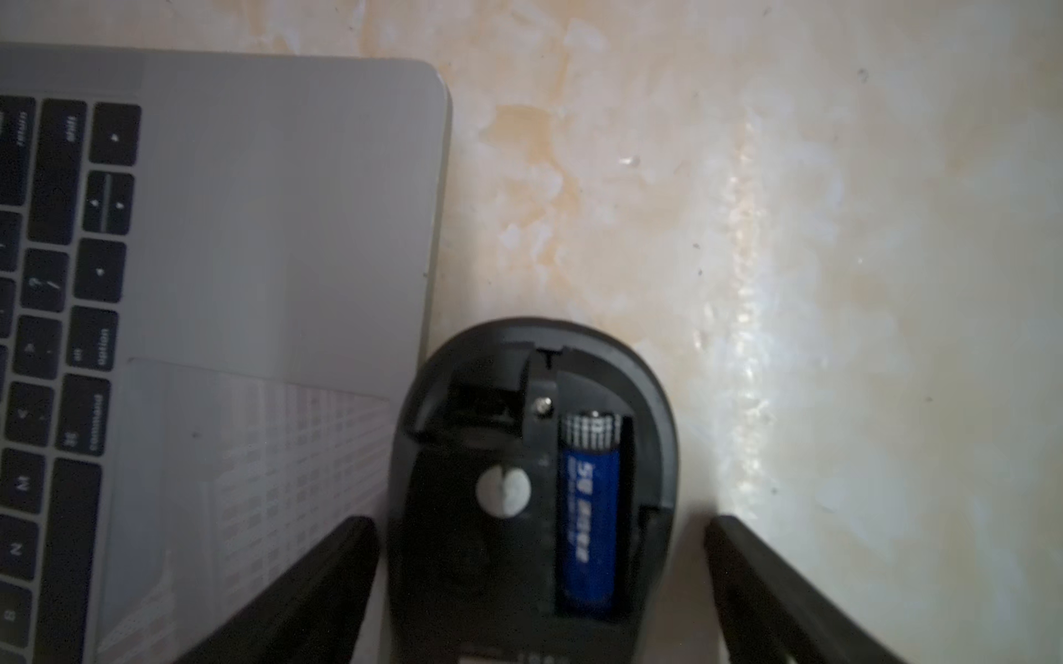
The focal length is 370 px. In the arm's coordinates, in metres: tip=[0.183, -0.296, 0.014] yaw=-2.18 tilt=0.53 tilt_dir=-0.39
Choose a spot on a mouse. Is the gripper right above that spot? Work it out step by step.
Mouse: pixel (530, 488)
Going straight down, the gripper lands at: (536, 538)
Offset right in the image ~ 0.002 m
Offset up in the image ~ 0.020 m
Image right, in the arm's axes = (cos(yaw), sin(yaw)) = (cos(-2.18), sin(-2.18)) = (-0.572, -0.820)
Image up, in the arm's axes = (-sin(yaw), cos(yaw)) = (0.820, -0.572)
Move = offset right * image right + offset up * image up = 0.002 * (-0.572, -0.820) + 0.020 * (0.820, -0.572) = (0.015, -0.013) m
Goal = tip + move = (0.183, -0.296) + (0.015, -0.013) = (0.198, -0.309) m
Length of the move = sqrt(0.015**2 + (-0.013)**2) = 0.01985 m
Lined up (within 0.02 m)? 0.01985 < 0.02, so yes
